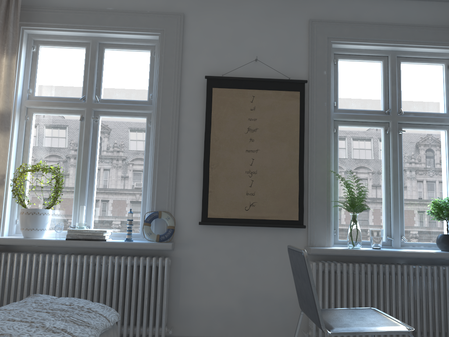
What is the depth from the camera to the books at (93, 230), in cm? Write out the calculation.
Edges: (67, 229), (112, 231)
Physical size across the view ≈ 32.8 cm
Size in pixels = sqrt((112 - 67)^2 + (231 - 229)^2) = 45 px
Focal length ≈ 390 px
Depth = focal length * physical size / size in pixels = 390 * 32.8 / 45 = 284.3 cm
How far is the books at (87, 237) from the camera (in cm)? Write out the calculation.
Edges: (66, 237), (108, 238)
Physical size across the view ≈ 30.7 cm
Size in pixels = sqrt((108 - 66)^2 + (238 - 237)^2) = 42 px
Depth = focal length * physical size / size in pixels = 390 * 30.7 / 42 = 285.1 cm
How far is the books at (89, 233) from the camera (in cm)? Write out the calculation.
Edges: (67, 233), (111, 233)
Physical size across the view ≈ 31.9 cm
Size in pixels = 111 - 67 = 44 px
Depth = focal length * physical size / size in pixels = 390 * 31.9 / 44 = 282.8 cm
